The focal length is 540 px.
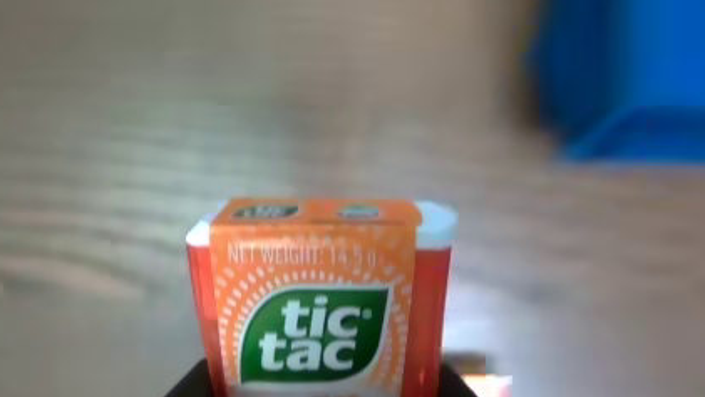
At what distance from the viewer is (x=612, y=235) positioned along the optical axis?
24.5cm

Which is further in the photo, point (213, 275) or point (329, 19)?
point (329, 19)

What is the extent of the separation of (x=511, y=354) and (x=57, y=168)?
211 millimetres

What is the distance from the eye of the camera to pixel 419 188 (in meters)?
0.235

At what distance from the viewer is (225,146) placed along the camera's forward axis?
225 millimetres

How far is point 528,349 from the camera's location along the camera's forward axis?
0.244 meters

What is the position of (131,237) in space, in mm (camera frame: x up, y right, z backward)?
(-16, -94, -224)

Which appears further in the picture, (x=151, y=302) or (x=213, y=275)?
(x=151, y=302)

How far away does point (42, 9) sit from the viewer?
21.4cm

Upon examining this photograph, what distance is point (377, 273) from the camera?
7.1 centimetres

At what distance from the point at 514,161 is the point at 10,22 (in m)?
0.220

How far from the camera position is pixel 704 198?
9.74 inches

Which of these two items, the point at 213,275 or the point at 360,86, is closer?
the point at 213,275

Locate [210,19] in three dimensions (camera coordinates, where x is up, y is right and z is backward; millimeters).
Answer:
(75, -59, -221)

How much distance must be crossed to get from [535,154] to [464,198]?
0.036 metres

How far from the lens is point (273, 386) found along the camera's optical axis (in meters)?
0.074

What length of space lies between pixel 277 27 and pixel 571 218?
0.494 ft

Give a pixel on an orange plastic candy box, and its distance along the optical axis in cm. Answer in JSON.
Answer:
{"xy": [325, 327], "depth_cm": 7.2}
